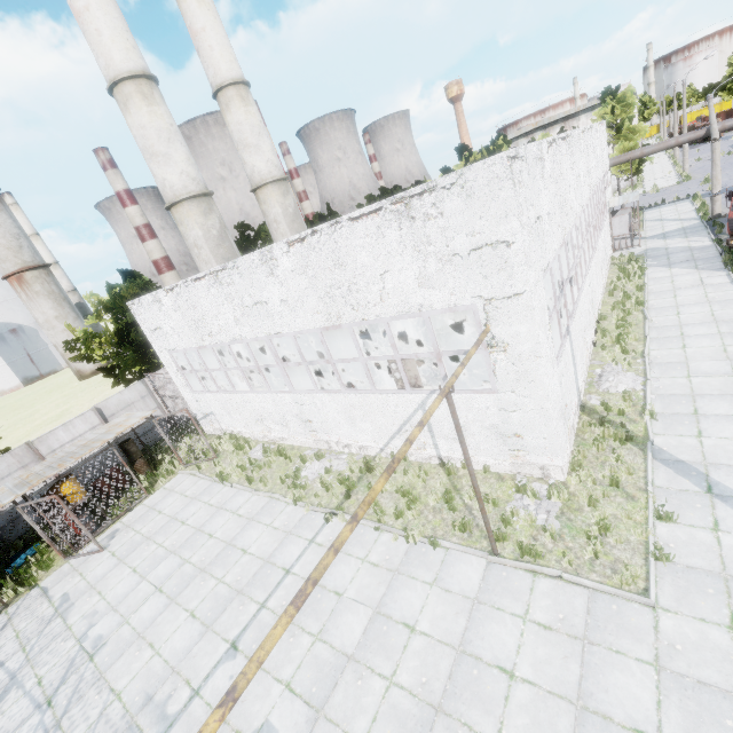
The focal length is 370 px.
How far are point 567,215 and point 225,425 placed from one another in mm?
17502

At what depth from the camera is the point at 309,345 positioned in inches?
800

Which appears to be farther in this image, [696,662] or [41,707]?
[41,707]

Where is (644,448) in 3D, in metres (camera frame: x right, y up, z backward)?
(7.35, -2.17, -9.70)

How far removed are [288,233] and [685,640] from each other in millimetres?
28325

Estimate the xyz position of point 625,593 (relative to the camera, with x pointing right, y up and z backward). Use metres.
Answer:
(4.79, -4.20, -6.77)

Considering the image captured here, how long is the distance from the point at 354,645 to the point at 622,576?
5.51 m

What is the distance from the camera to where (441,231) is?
8.09 metres

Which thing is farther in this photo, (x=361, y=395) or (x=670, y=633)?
(x=361, y=395)

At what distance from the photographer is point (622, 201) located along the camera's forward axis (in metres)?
23.4

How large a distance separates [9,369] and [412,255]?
10251 centimetres

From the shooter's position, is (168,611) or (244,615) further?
(168,611)

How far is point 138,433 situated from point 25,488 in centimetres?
597

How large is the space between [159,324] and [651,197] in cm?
4407

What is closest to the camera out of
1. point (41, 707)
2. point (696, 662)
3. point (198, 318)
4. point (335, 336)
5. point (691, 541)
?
point (696, 662)

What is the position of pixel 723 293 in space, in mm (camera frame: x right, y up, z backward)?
(14845, 3026, -15250)

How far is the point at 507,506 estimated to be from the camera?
30.9 feet

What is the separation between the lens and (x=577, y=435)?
10914 mm

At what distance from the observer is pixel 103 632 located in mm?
10352

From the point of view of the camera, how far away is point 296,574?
992cm

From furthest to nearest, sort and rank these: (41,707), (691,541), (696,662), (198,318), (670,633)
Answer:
(198,318) → (41,707) → (691,541) → (670,633) → (696,662)

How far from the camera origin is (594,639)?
6.44 m

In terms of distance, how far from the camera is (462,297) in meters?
8.59
